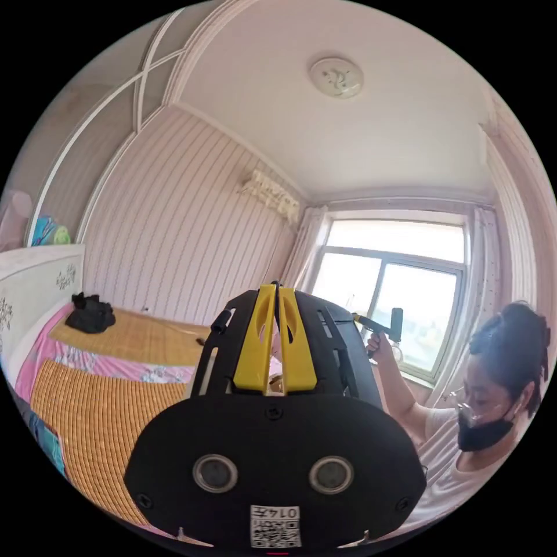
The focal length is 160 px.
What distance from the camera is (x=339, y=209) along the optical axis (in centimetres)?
236.4

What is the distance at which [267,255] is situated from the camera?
241.2 centimetres

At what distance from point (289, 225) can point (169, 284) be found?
76.49 inches

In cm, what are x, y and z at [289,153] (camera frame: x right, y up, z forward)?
(9.8, 170.2, 172.7)

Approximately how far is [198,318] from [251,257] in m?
1.098

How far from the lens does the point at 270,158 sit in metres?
1.888

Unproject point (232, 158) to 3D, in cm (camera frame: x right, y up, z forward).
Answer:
(-62.1, 158.0, 163.4)

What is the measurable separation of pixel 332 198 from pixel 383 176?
0.975 m

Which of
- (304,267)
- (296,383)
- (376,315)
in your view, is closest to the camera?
(296,383)

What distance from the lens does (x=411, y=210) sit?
62.06 inches

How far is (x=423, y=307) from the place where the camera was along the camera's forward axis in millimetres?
1380

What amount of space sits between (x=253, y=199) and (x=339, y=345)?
2.290 meters

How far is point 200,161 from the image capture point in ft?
4.638

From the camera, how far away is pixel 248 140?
1.585m

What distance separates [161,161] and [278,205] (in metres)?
1.629

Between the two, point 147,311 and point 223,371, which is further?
point 147,311

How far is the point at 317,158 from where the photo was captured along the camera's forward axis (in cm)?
171.3

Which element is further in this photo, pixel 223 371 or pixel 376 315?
pixel 376 315

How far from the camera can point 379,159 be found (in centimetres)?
135.9

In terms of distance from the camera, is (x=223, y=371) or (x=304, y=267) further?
(x=304, y=267)

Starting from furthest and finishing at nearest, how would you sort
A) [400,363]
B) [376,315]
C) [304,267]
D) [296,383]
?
[304,267] → [376,315] → [400,363] → [296,383]

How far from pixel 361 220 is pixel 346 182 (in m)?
0.645

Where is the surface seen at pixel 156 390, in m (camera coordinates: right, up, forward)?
(-0.758, -0.643, 0.672)
